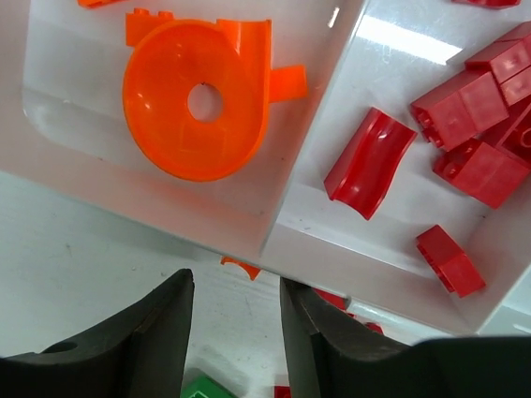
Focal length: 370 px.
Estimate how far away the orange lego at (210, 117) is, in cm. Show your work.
Real size ≈ 4.8 cm
Opposite edges: (205, 180), (220, 20)
Size in the image = √((220 - 205)² + (180 - 20)²) = 161 px
Depth = focal length × real size / size in the image = 370 × 4.8 / 161 = 11.0 cm
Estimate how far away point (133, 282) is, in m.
0.169
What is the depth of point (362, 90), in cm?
12.7
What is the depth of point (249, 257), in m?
0.123
